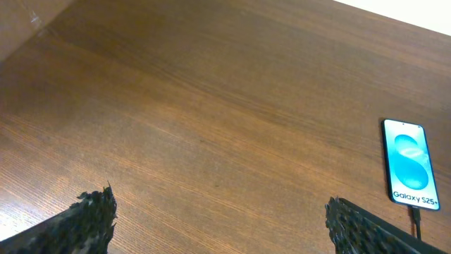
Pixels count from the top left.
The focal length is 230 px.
<question>Please estimate the fingertips' distance from the phone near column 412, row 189.</question>
<answer>429 mm</answer>
